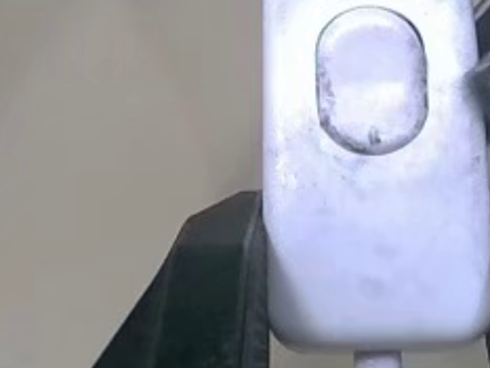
* **required jaw opening for the switch:** 1.2 cm
